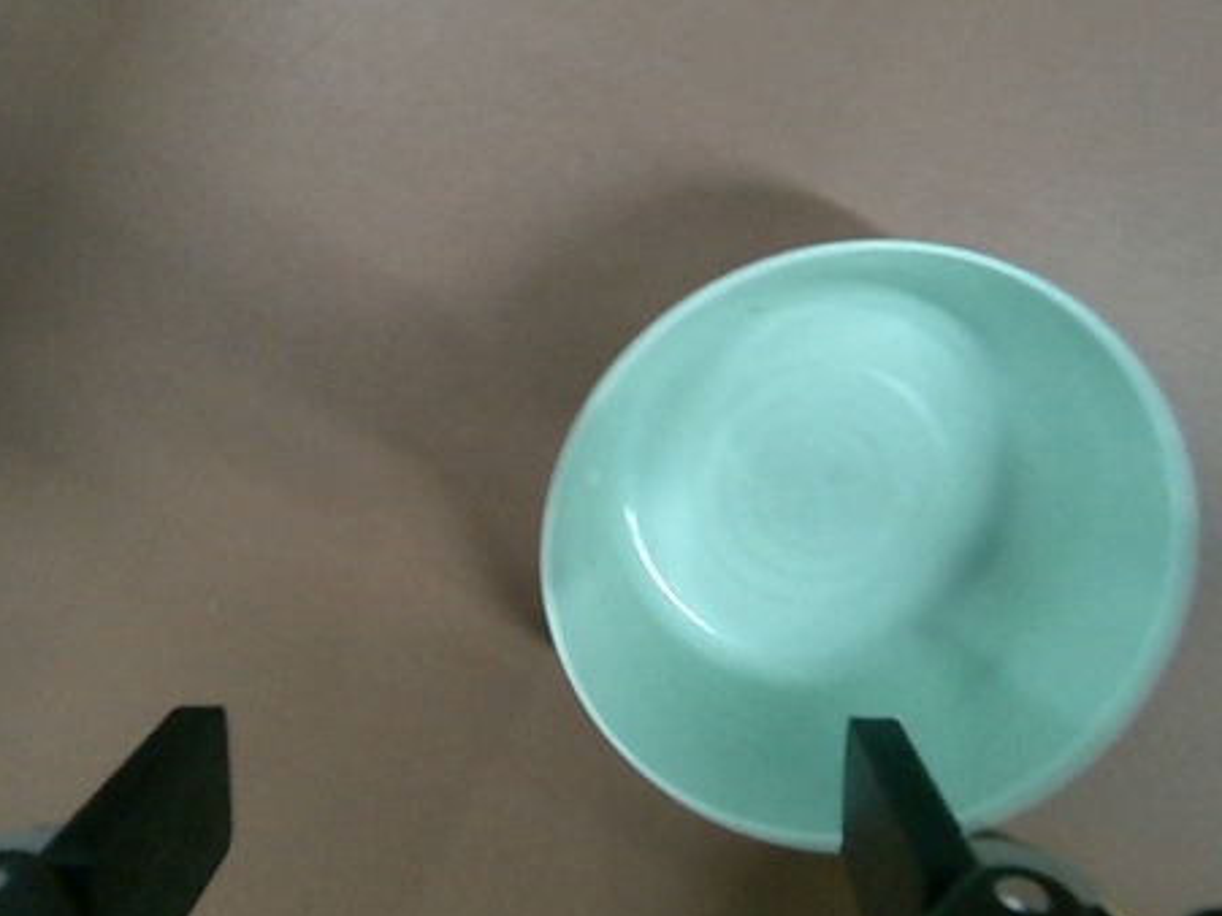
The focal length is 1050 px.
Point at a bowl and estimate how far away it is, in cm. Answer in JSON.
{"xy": [868, 529], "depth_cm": 22.6}
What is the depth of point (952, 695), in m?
0.221
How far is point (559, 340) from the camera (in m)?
0.221
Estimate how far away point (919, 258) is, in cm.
19.9
